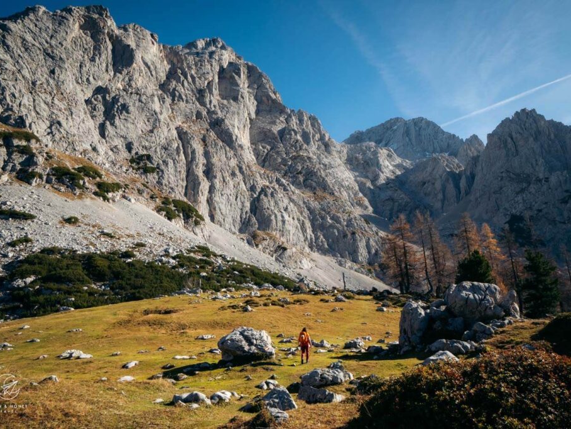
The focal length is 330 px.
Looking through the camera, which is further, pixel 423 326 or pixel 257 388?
pixel 423 326

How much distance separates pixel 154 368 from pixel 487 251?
67.0 metres

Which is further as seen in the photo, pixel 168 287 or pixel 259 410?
pixel 168 287

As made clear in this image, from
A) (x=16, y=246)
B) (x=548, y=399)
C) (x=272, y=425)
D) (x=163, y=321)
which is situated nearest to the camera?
(x=548, y=399)

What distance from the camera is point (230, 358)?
2481cm

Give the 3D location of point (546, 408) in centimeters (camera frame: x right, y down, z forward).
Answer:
(653, 484, 795)

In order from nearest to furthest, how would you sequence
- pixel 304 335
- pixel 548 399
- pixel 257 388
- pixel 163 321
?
pixel 548 399, pixel 257 388, pixel 304 335, pixel 163 321

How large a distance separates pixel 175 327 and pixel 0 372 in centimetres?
2300

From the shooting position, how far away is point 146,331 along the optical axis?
39.7 metres

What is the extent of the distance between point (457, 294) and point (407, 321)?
5.39 m

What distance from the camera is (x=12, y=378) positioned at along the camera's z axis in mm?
14865

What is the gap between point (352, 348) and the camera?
2965cm

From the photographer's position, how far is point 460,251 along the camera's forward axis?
73.6 metres

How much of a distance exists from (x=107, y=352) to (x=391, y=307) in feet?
143

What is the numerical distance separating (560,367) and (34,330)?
51.0m

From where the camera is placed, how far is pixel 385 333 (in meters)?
39.0

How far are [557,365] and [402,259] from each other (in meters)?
69.3

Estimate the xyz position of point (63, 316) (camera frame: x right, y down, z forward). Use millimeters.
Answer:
(-33110, 15326, 49540)

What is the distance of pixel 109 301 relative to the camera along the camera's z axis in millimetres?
67110

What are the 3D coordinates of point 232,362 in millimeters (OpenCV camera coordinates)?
(-3971, 11084, 24522)

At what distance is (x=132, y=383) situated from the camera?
17581 mm

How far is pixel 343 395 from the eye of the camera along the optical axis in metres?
15.0
